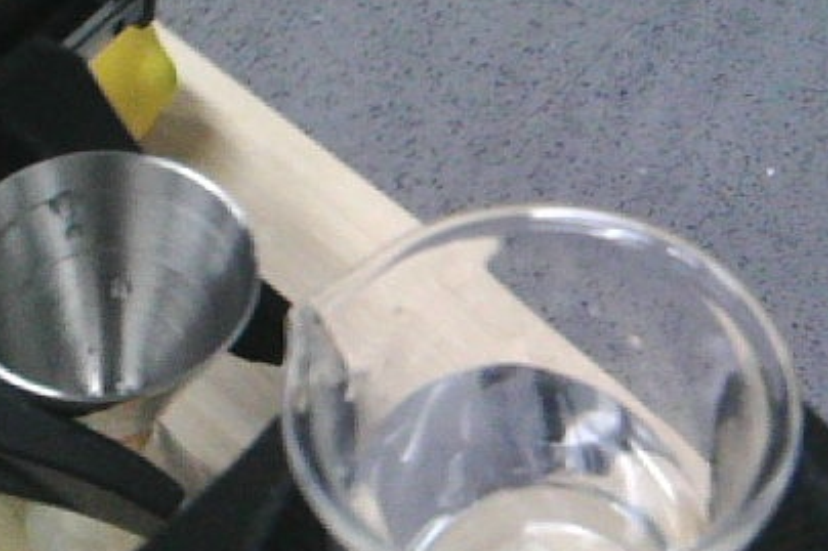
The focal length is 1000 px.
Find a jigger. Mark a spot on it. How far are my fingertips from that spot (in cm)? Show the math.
Where the fingertips would meet: at (546, 455), depth ≈ 11.7 cm
Jigger: at (103, 271), depth ≈ 17.9 cm
Forward = object depth - fingertip depth = 17.9 - 11.7 = 6.2 cm
Right of the fingertips ≈ -7.8 cm
Down from the fingertips ≈ -1.6 cm
Total distance = √(forward² + right² + down²) = √(6.2² + (-7.8)² + (-1.6)²) = 10.1 cm
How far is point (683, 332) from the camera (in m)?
0.11
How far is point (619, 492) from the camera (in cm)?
12.2
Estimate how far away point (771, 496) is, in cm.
9.3
